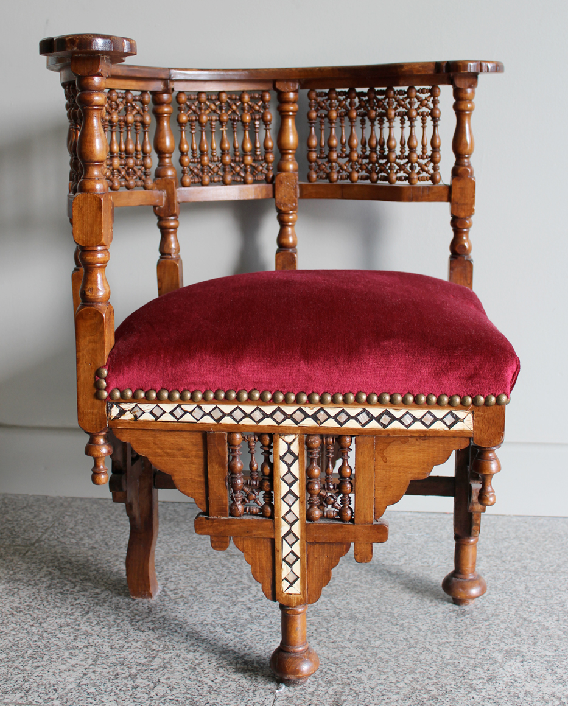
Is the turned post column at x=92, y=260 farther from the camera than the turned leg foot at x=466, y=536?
no
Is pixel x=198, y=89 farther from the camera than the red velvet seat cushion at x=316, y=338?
yes
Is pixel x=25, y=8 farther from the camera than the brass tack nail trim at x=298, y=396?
yes
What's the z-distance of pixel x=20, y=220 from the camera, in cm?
I'd say 193.7 cm.
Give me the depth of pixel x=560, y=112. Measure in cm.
Roughly 178.0 cm.
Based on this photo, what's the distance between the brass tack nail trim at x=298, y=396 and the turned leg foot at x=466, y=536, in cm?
Around 44.3 cm, point to point.
